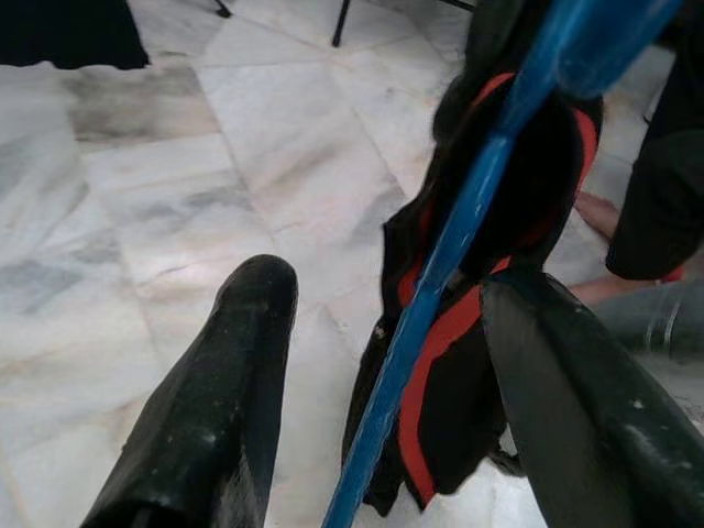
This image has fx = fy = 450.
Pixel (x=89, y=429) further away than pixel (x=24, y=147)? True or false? false
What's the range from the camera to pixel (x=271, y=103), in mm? 1093 millimeters
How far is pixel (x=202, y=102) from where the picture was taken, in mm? 1080 millimeters
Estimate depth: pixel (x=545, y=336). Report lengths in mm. 71 millimeters
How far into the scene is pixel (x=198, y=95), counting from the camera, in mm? 1091 millimeters
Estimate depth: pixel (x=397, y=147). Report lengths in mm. 1056 millimeters
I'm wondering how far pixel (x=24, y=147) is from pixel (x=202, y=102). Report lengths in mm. 406 millimeters
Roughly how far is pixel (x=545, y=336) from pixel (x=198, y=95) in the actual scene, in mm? 1187 millimeters
